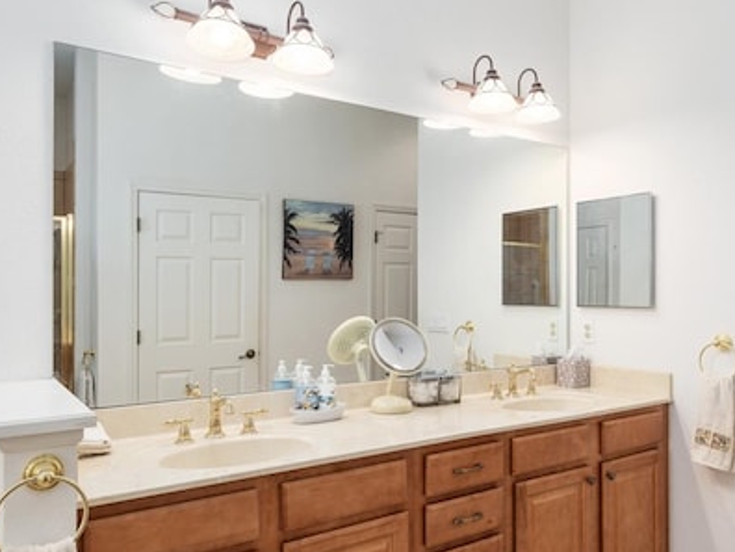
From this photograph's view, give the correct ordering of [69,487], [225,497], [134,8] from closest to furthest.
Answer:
[69,487] < [225,497] < [134,8]

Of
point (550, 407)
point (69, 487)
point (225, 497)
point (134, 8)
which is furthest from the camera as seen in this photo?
point (550, 407)

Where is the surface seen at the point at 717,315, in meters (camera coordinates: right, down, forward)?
(1.43, 0.16, 2.40)

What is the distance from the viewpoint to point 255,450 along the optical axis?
1997 millimetres

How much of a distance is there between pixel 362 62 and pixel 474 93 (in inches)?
21.6

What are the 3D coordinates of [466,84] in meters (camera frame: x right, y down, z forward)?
(0.45, -0.86, 2.76)

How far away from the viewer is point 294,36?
216 cm

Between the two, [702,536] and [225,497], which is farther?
[702,536]

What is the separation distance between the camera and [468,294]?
2825 mm

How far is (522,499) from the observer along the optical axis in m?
2.12

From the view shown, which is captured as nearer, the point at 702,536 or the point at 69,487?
the point at 69,487

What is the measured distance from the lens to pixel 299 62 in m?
2.17

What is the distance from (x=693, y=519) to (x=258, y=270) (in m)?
2.06

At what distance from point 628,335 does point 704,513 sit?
812mm

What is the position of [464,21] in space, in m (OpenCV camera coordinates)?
(0.45, -1.14, 2.79)

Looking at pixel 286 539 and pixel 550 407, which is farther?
pixel 550 407

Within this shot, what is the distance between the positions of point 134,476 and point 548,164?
2.34 meters

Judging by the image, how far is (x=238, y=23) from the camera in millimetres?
2046

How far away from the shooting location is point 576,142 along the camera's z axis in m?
3.05

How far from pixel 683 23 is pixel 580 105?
59 centimetres

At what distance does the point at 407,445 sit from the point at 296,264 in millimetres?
821

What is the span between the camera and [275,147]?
7.56 feet

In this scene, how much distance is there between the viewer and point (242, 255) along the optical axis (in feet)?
7.33
